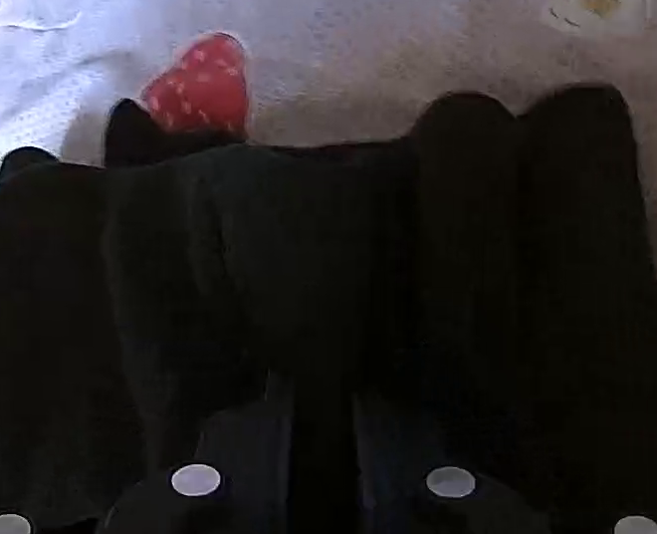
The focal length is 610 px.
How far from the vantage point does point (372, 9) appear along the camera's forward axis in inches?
8.14

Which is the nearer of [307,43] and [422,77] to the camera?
[422,77]

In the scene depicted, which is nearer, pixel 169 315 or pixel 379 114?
pixel 169 315

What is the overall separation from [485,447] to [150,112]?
0.619 ft

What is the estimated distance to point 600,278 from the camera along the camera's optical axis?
0.413ft

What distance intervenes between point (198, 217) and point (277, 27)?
106 millimetres

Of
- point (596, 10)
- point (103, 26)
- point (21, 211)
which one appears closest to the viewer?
point (596, 10)

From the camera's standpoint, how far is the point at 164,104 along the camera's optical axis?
9.27 inches

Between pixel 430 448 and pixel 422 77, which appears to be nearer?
pixel 430 448

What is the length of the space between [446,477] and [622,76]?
12.9 cm

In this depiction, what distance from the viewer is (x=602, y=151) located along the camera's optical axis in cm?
13.9

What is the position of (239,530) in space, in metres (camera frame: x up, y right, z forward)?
(-0.034, -0.011, 0.074)

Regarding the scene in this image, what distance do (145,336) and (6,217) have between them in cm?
8.9

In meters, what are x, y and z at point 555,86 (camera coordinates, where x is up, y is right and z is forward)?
(0.052, 0.067, 0.165)

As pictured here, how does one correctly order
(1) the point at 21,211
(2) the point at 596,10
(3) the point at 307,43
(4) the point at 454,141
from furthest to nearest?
(3) the point at 307,43
(1) the point at 21,211
(2) the point at 596,10
(4) the point at 454,141

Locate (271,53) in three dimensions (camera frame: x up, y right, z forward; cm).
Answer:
(8.1, -2.2, 22.1)

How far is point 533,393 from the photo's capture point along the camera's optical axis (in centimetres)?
11.9

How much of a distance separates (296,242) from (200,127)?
9.8 centimetres

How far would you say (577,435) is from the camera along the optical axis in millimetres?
113

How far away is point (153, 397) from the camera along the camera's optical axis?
0.462 feet

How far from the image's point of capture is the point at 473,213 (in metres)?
0.13

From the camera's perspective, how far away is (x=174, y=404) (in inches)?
5.41

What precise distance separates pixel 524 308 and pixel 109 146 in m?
0.16
